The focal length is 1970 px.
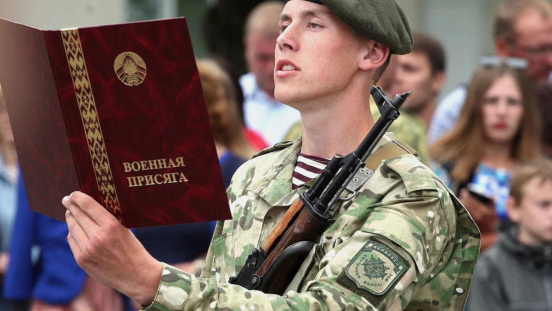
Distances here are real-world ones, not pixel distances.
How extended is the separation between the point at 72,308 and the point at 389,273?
565 centimetres

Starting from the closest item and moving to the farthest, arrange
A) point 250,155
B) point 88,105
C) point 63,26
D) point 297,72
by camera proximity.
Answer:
point 88,105 → point 297,72 → point 250,155 → point 63,26

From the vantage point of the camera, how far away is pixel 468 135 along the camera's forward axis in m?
10.9

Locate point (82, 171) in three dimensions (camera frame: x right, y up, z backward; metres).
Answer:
(-0.40, -0.03, -4.09)

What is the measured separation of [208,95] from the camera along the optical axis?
32.4ft

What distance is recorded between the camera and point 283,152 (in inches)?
212

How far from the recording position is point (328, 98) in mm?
4834

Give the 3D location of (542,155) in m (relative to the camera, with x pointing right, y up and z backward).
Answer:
(1.49, 0.00, -11.01)

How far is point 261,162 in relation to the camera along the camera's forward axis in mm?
5476

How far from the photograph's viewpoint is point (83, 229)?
4097mm

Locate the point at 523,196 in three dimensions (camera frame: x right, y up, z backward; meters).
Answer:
(1.27, -0.21, -10.14)

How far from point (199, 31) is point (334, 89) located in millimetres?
20047

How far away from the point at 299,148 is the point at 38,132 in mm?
1132

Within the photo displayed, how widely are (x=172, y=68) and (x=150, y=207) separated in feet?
1.16

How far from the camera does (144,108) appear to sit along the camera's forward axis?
4010mm

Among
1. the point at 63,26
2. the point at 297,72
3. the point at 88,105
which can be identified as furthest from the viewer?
the point at 63,26

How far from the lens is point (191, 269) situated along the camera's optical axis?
9.04 metres

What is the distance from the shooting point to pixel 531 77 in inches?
471

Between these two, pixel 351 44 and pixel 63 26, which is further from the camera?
pixel 63 26

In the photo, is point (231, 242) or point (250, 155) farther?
point (250, 155)

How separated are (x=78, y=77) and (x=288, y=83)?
92 centimetres

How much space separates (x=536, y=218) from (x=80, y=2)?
12.0 metres
